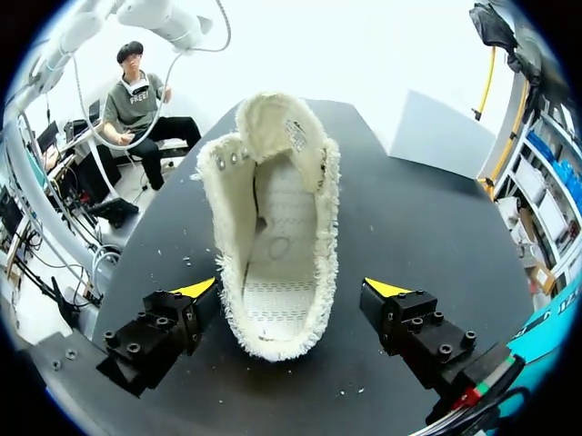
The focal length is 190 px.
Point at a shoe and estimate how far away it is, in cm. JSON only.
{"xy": [269, 174], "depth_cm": 17.9}
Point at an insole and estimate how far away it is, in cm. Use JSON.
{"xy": [279, 283], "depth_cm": 14.7}
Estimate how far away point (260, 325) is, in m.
0.122
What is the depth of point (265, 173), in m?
0.179
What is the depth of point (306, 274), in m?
0.153
